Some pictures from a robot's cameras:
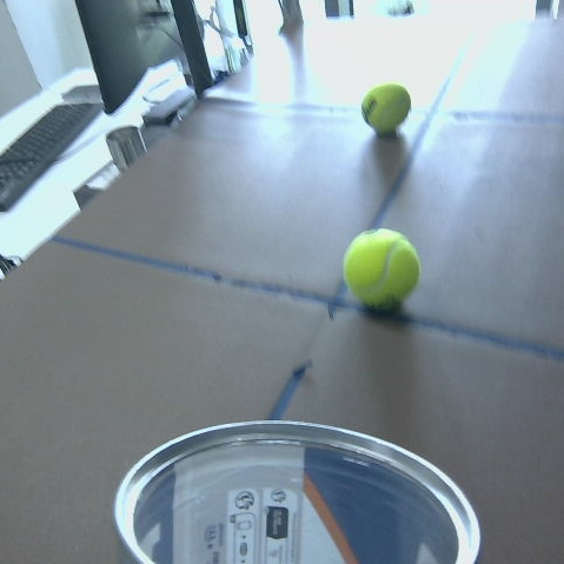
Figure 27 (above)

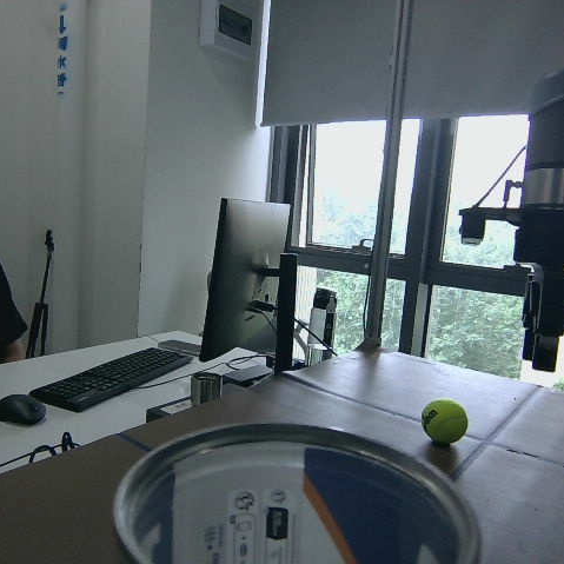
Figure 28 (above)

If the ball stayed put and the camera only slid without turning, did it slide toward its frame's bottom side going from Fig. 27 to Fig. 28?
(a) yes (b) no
(b) no
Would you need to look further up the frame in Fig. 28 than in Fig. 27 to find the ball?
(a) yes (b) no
(b) no
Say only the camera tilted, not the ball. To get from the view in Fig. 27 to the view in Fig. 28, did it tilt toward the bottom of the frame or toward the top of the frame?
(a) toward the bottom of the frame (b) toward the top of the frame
(b) toward the top of the frame
